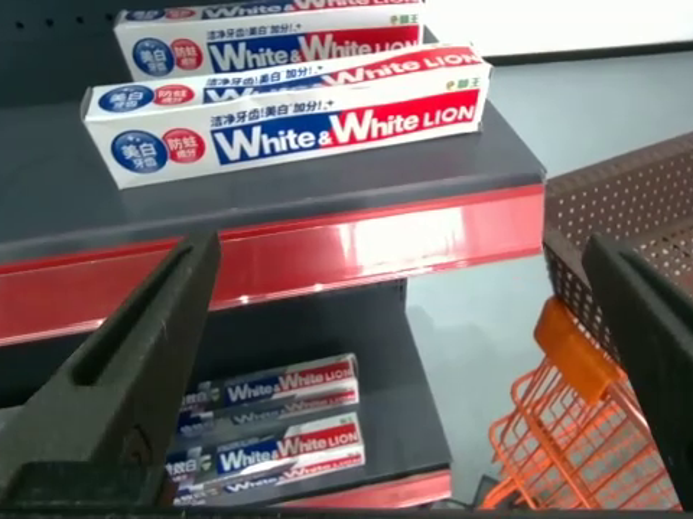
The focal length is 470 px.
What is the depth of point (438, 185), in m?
0.26
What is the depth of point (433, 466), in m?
0.60
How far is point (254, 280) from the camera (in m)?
0.26
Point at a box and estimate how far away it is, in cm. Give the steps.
Position in the image: (237, 36)
Edges: (120, 46), (419, 23)
Apparent span = √((419 - 120)² + (46 - 23)²) = 300 px
Physical span ≈ 20.9 cm
Depth = focal length · physical span / apparent span = 470 · 20.9 / 300 = 32.7 cm
